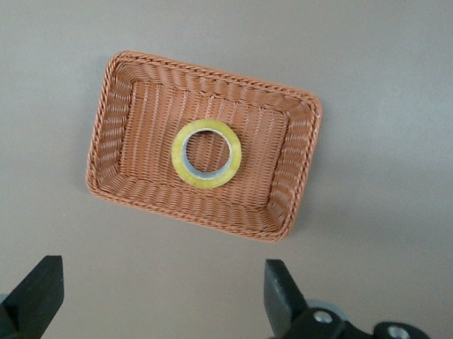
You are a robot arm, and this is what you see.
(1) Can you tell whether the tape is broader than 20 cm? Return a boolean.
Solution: False
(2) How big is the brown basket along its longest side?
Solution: About 34.3 cm.
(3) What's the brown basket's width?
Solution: About 24.4 cm.
